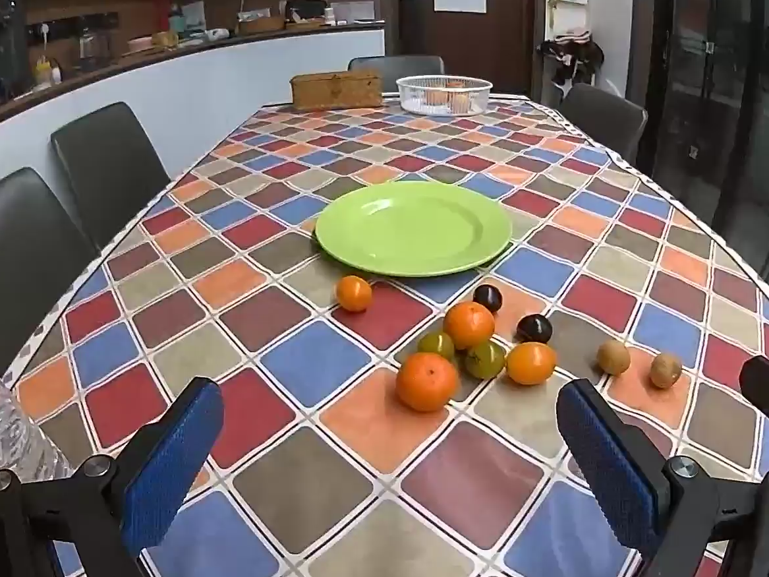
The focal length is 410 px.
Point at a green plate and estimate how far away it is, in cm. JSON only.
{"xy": [396, 227], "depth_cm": 47.2}
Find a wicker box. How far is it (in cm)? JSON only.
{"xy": [334, 90], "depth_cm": 104.3}
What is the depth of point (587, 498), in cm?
19.8
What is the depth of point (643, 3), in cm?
138.7
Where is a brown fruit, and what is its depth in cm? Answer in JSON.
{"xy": [667, 366], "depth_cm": 25.2}
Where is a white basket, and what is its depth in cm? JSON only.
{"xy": [429, 93], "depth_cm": 93.3}
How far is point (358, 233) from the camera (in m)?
0.461
